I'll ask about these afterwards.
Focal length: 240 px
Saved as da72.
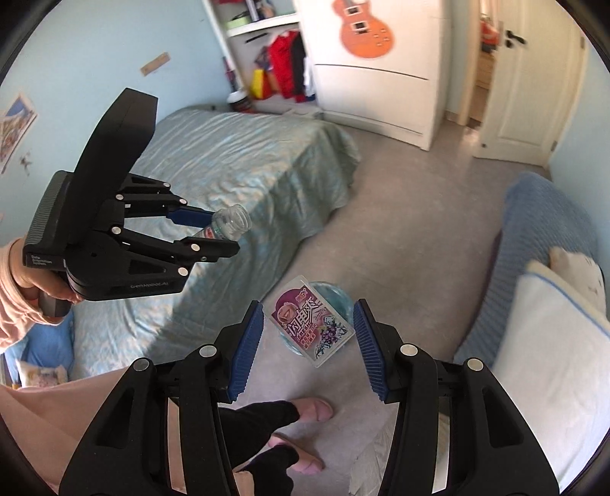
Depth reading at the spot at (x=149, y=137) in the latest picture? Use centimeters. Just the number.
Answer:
7.3
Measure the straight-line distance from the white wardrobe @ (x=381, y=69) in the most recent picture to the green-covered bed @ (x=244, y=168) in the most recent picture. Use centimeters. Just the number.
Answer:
103.1
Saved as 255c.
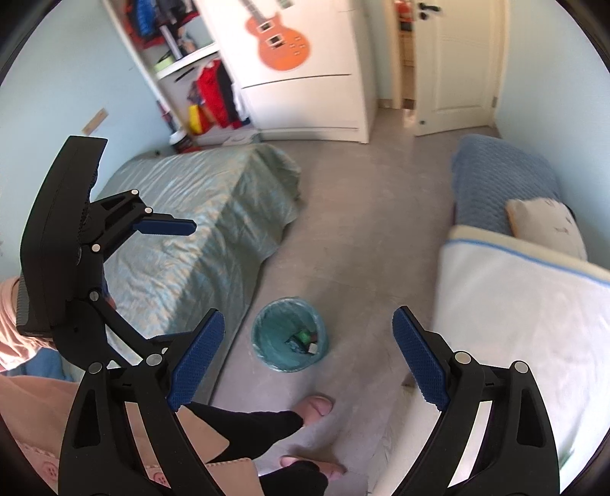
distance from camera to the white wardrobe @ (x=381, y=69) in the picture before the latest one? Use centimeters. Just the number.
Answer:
101.9
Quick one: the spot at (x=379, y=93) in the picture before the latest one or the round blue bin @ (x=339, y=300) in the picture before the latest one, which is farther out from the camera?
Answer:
spot at (x=379, y=93) in the picture before the latest one
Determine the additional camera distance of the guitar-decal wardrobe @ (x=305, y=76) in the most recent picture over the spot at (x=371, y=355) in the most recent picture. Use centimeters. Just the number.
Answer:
29.7
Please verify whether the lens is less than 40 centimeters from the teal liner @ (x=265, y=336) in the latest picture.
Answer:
No
